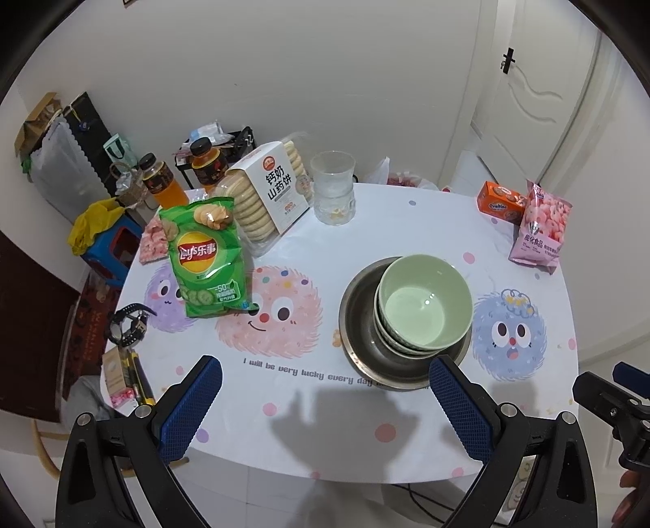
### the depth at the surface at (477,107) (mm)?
1527

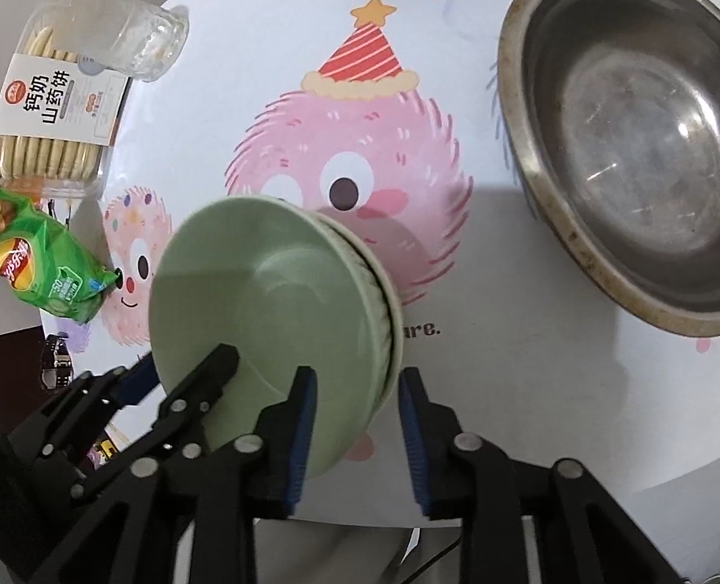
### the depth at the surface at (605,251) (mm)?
111

